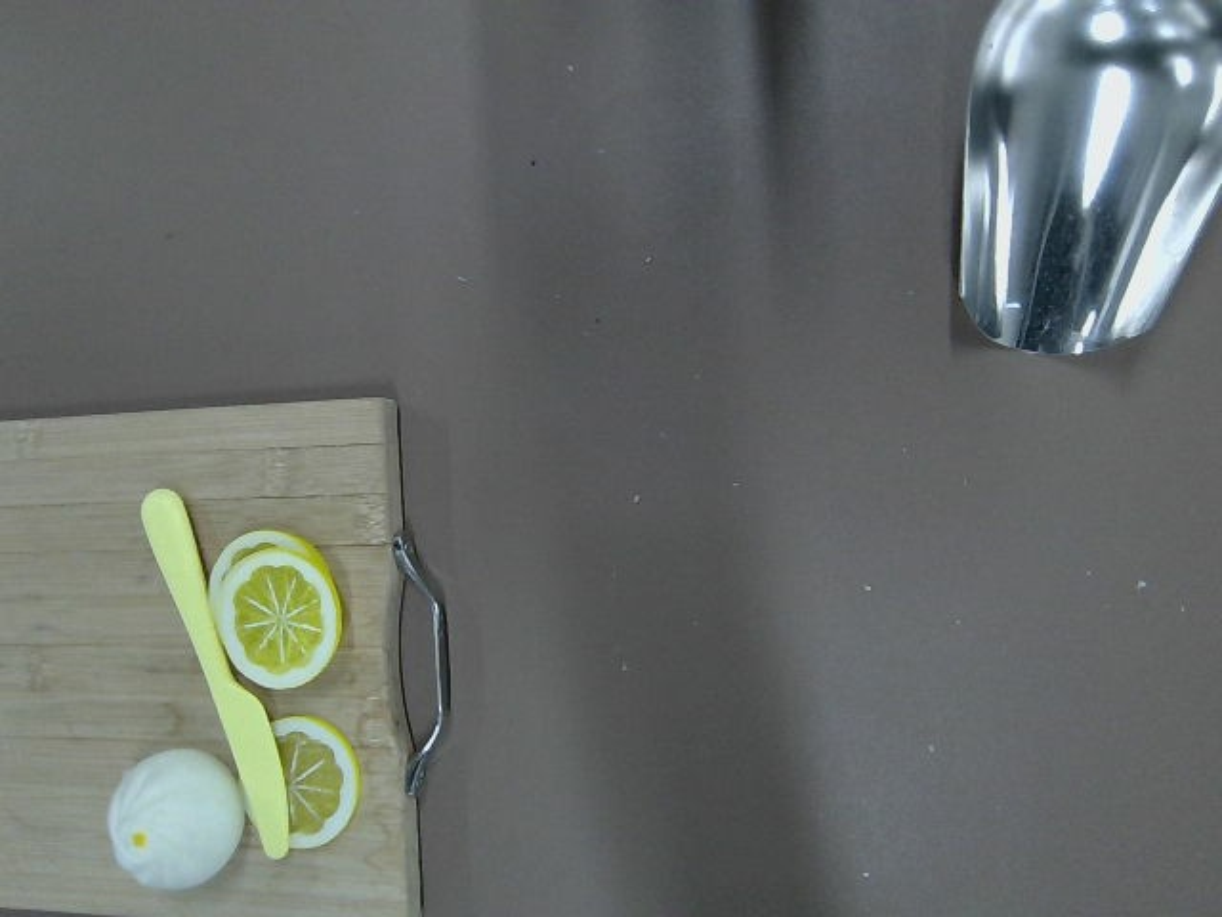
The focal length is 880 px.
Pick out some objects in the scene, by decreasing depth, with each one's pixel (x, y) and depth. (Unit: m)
1. wooden cutting board: [98, 671], 0.418 m
2. yellow plastic knife: [168, 532], 0.401 m
3. lemon slice: [258, 539], 0.392 m
4. lemon slice: [321, 768], 0.391 m
5. lemon slice: [275, 610], 0.382 m
6. white round object: [176, 818], 0.376 m
7. shiny metal scoop: [1093, 165], 0.321 m

